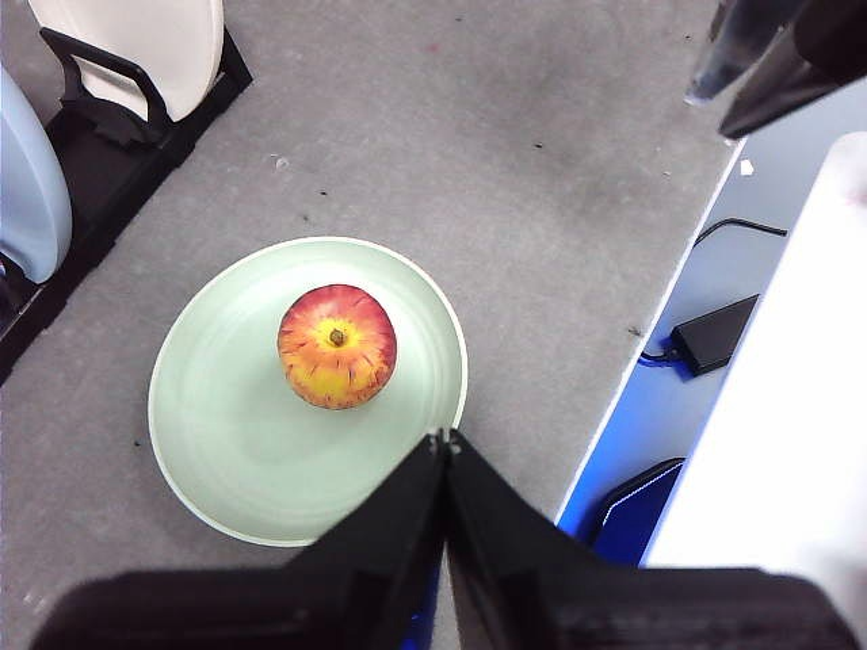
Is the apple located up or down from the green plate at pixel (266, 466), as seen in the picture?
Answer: Up.
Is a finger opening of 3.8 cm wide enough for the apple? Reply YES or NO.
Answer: NO.
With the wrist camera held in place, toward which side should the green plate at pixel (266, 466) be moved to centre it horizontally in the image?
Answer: Right.
